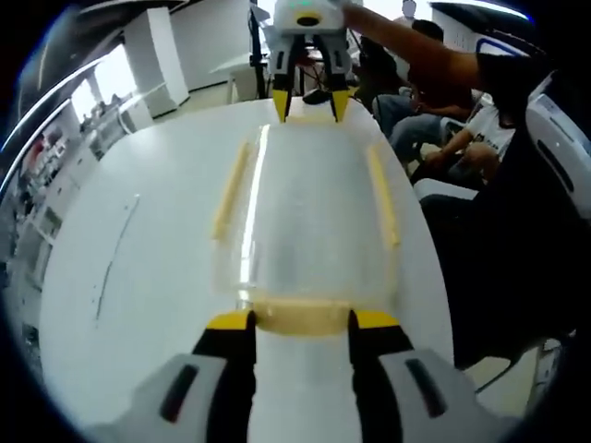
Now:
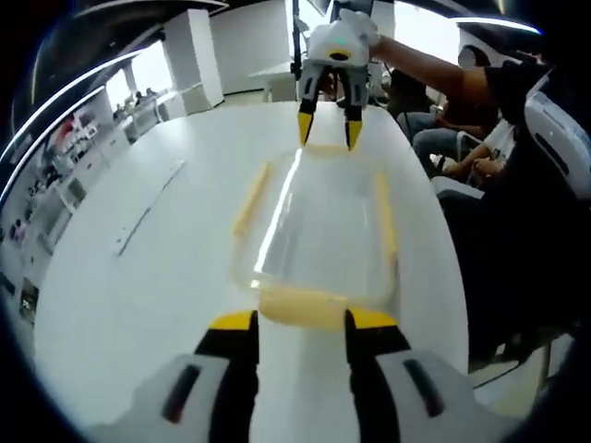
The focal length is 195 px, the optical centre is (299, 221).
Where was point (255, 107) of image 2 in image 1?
[211, 113]
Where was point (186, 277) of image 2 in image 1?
[162, 353]
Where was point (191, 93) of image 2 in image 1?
[156, 95]
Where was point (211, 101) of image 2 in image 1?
[177, 101]
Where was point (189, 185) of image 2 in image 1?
[143, 236]
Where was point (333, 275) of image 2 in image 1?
[308, 351]
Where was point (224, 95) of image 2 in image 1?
[189, 92]
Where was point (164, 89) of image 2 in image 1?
[129, 92]
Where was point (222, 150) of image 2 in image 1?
[173, 182]
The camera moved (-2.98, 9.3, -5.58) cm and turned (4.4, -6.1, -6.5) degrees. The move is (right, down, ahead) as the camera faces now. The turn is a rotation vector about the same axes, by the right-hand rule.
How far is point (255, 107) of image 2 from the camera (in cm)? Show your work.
Match in image 1: (211, 113)
Lens distortion: too large to triangulate
Depth ~ 66.8 cm
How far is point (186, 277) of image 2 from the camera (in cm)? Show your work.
Match in image 1: (162, 353)
Lens distortion: too large to triangulate
Depth ~ 22.7 cm
